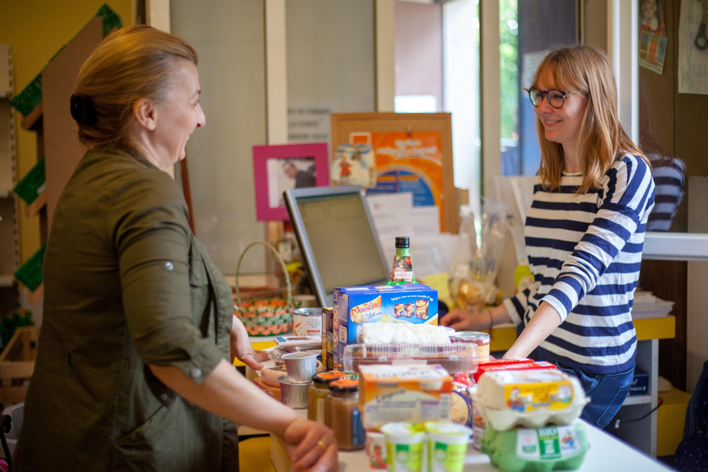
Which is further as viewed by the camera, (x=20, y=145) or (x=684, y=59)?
(x=20, y=145)

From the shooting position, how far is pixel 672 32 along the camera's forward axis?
2066mm

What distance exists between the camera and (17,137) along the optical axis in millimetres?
4594

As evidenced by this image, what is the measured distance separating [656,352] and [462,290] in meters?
0.76

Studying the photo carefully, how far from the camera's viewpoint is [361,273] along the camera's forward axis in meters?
2.10

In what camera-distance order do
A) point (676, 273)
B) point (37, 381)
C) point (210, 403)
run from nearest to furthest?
point (210, 403), point (37, 381), point (676, 273)

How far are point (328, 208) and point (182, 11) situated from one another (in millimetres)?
1320

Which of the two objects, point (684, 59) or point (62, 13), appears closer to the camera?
point (684, 59)

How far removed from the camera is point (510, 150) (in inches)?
134

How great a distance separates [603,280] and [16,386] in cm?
241

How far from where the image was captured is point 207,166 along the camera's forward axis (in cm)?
287

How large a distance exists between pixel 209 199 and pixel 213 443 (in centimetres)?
186

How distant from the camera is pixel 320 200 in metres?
2.08

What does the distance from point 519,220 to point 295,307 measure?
1024mm

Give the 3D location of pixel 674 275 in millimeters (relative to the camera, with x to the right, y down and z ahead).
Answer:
(1390, 170, 2562)

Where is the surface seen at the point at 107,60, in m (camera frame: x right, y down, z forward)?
(-0.44, -0.32, 1.07)

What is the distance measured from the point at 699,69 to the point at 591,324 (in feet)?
3.31

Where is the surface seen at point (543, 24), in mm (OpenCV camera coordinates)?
(924, -1029, 2873)

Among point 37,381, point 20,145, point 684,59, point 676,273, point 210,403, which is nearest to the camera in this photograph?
point 210,403

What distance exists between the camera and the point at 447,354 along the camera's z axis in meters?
1.11

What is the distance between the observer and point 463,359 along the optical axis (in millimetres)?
1111

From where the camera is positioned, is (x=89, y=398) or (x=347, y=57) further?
(x=347, y=57)

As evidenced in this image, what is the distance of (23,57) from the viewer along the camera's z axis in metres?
4.59
